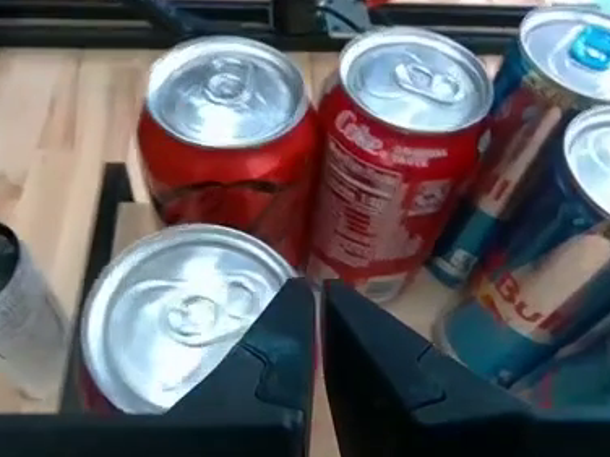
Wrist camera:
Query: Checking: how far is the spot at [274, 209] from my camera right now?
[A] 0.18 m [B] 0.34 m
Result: A
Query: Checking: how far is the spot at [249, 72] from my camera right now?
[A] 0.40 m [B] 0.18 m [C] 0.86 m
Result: B
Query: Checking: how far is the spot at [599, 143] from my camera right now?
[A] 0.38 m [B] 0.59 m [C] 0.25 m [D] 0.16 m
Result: D
